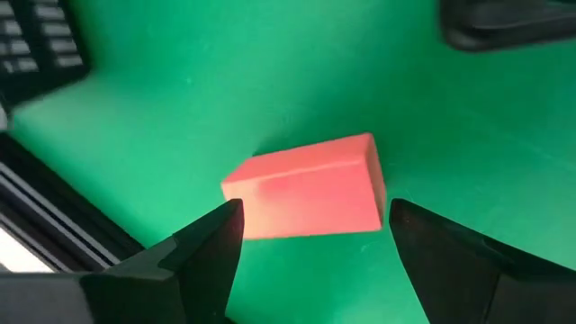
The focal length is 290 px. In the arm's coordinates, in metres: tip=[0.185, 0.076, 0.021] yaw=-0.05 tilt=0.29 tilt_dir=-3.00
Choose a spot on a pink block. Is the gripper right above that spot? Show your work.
Pink block: pixel (310, 190)
Going straight down, the gripper lands at: (318, 213)
Error right in the picture ≈ -0.003 m
Error up in the picture ≈ 0.010 m
Picture right, in the arm's axes = (cos(yaw), sin(yaw)) = (cos(-0.05), sin(-0.05)) = (0.999, -0.050)
Picture up, in the arm's axes = (-sin(yaw), cos(yaw)) = (0.050, 0.999)
Move = error right * picture right + error up * picture up = -0.003 * (0.999, -0.050) + 0.010 * (0.050, 0.999) = (-0.002, 0.010) m
New position = tip + move = (0.185, 0.076) + (-0.002, 0.010) = (0.183, 0.086) m
Distance to move = sqrt((-0.002)^2 + 0.010^2) = 0.010 m
Lined up (within 0.02 m)? 0.010 < 0.02, so yes
